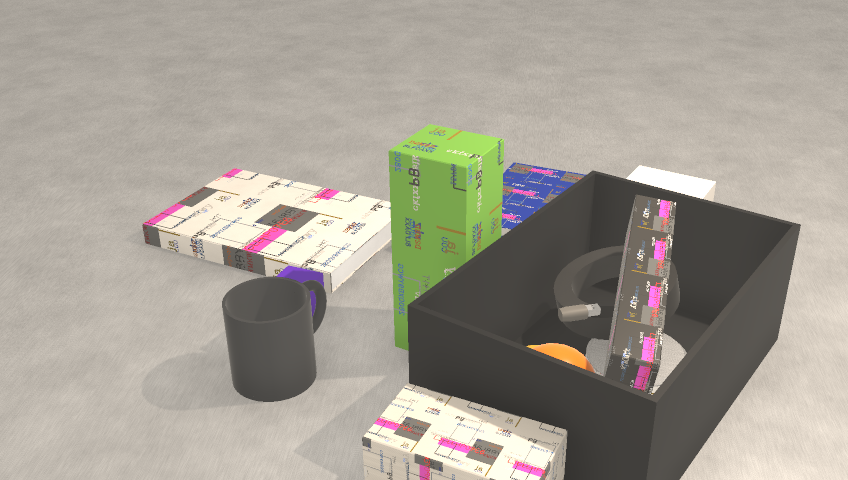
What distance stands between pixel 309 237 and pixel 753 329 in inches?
18.22

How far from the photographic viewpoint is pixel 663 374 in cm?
75.6

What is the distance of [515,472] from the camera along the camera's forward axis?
0.609m

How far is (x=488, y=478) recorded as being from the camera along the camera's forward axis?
23.81 inches

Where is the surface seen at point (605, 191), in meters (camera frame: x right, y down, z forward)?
(0.176, -0.047, 0.906)

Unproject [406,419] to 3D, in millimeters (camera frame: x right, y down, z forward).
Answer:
(-12, 127, 657)

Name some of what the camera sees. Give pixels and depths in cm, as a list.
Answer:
- book [274, 226]: 102.1 cm
- box [440, 209]: 76.4 cm

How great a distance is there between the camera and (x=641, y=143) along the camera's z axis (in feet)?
4.190

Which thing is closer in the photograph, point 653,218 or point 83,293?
point 653,218

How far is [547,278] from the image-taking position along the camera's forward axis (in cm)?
88.1

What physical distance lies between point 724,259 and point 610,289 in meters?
0.124

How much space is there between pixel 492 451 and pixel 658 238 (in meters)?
0.255

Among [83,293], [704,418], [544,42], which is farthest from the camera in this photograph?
[544,42]

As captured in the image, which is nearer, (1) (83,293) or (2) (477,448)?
(2) (477,448)

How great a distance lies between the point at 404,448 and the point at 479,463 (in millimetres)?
52

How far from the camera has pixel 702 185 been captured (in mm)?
1032

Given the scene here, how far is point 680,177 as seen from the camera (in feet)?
3.447

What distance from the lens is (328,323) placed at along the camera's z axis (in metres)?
0.895
